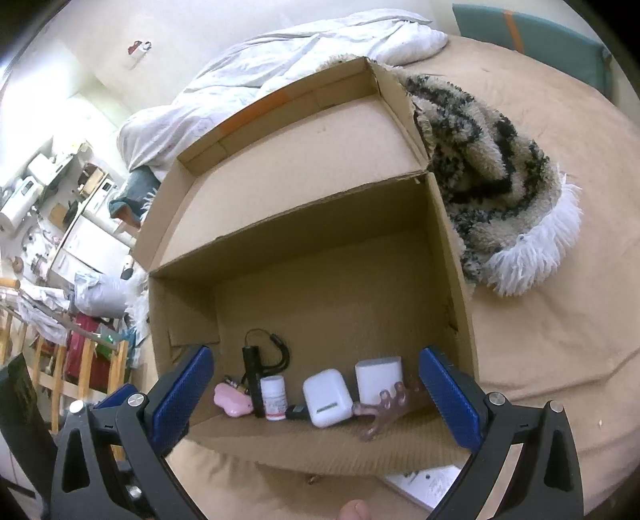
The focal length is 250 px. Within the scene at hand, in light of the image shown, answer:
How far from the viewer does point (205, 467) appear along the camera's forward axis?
0.795 feet

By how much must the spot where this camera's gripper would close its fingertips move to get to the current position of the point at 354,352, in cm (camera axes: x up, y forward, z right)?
(-3.7, 10.3, 3.4)

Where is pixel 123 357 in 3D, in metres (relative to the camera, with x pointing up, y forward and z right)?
(-0.479, 1.067, -1.166)

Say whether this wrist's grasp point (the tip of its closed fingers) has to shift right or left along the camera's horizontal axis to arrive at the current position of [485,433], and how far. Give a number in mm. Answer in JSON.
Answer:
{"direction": "right", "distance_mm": 51}

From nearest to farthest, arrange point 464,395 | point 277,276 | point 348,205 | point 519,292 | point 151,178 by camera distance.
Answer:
point 464,395
point 348,205
point 519,292
point 277,276
point 151,178

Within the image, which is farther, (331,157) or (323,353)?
(323,353)

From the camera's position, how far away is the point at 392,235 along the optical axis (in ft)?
0.756

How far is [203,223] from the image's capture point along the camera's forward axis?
0.209m

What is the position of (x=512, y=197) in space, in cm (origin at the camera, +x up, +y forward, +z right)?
(8.5, 19.3, 20.7)

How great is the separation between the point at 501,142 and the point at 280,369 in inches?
13.59

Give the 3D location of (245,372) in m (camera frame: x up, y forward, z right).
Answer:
(-0.118, 0.282, -0.092)

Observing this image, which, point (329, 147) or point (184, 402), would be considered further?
point (329, 147)

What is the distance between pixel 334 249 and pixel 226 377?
21.2 cm

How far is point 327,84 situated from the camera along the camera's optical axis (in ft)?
0.709

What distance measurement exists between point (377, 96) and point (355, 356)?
0.902 ft

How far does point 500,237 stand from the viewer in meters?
0.190

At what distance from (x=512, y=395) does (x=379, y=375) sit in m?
0.134

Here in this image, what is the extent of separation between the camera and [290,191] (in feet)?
0.555

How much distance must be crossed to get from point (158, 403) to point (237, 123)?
31.2cm

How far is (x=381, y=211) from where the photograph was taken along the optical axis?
6.88 inches

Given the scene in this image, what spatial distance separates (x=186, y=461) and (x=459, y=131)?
0.542m

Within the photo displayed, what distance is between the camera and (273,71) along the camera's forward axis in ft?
2.480

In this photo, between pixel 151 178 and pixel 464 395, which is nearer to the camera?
pixel 464 395

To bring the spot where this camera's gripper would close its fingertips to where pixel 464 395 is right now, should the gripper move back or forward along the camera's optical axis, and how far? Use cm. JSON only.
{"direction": "back", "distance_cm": 6.1}

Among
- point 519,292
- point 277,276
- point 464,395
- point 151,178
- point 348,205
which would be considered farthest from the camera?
point 151,178

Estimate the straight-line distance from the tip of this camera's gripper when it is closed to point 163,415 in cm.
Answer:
8.7

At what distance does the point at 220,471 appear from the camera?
0.765ft
